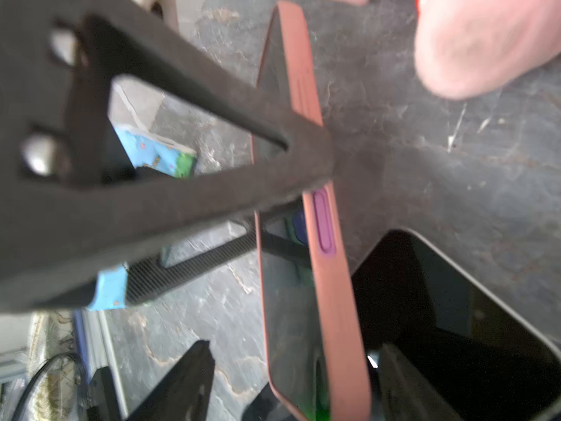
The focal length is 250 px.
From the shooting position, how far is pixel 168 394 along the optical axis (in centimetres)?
7.0

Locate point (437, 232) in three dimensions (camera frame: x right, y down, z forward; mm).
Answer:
(67, 9, 102)

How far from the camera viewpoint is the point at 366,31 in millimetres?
133

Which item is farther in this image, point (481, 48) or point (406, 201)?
point (406, 201)

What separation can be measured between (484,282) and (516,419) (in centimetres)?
3.9

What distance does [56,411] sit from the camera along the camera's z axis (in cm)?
27.4

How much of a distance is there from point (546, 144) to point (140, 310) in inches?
12.08

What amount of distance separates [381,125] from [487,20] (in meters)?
0.065

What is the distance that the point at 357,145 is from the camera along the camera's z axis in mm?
130

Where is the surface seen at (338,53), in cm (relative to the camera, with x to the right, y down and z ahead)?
(3.4, -8.5, 14.3)

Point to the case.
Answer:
(324,276)

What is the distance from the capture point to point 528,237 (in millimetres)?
84

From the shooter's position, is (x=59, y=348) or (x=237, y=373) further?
(x=59, y=348)

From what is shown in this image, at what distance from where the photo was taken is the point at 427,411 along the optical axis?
2.36 inches

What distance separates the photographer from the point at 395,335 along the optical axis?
3.99 inches

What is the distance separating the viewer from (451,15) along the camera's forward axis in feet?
0.202

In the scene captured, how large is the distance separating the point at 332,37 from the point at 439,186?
103mm
